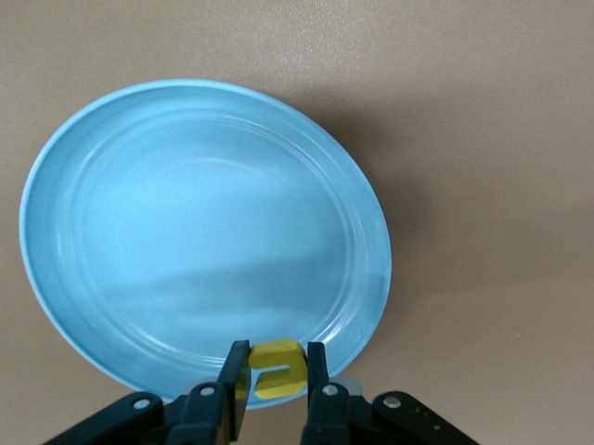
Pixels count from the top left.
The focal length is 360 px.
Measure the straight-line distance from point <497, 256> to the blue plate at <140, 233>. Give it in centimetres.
21 cm
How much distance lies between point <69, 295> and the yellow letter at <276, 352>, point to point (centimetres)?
14 cm
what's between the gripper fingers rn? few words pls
a small yellow piece with a slot
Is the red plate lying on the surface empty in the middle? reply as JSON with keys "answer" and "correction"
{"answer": "yes, the middle is empty", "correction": "the plate is light blue, not red"}
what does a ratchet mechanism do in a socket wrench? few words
drives one way, slips freely the other
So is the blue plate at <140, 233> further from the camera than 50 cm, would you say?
Nope
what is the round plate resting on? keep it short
a plain tan surface
